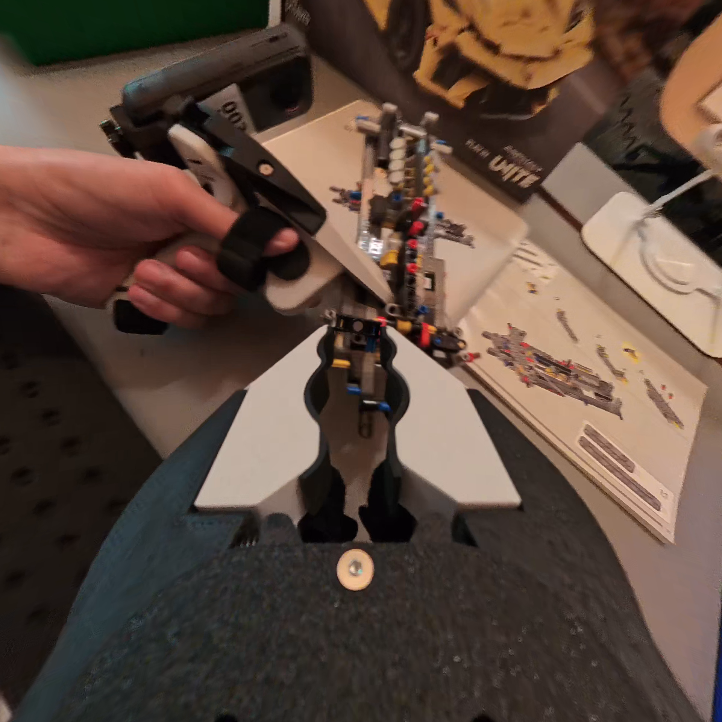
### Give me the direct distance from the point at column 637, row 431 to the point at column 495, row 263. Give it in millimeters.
212 mm.

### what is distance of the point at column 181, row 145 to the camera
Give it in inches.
6.5 in.

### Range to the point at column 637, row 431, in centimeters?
29.2 cm.

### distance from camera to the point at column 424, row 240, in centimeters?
21.2 cm.

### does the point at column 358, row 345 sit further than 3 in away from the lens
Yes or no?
Yes.

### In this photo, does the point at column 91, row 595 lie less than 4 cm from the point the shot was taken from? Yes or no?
No.

